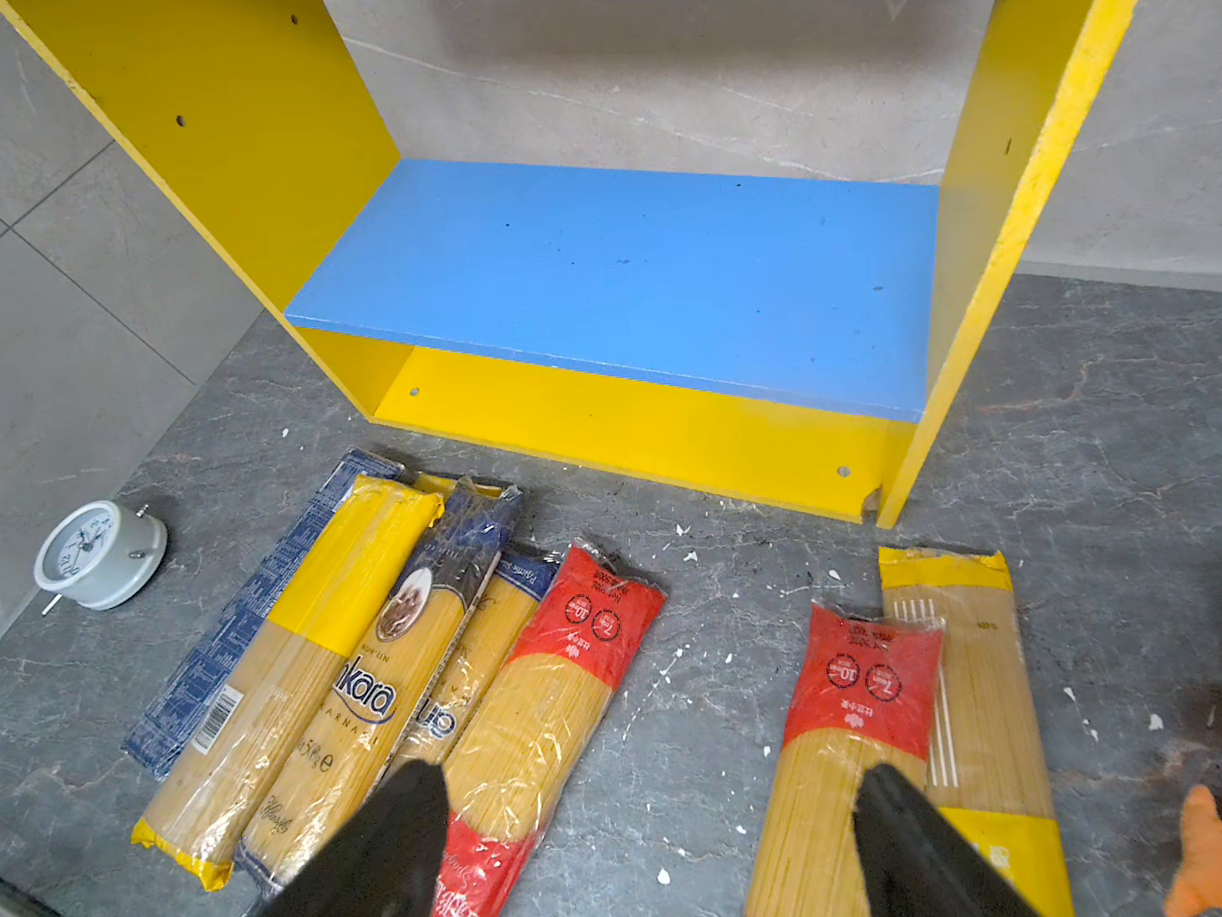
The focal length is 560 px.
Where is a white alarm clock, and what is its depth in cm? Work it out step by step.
Position in the image: (99, 554)
Edges: (51, 532), (152, 576)
Size in the image = sqrt((152 - 51)^2 + (576 - 532)^2) = 110 px
Actual size ≈ 9.8 cm
Depth = focal length * actual size / size in the image = 560 * 9.8 / 110 = 49.9 cm
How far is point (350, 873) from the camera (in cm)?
6.5
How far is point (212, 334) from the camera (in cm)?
73.4
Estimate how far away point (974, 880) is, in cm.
6.8
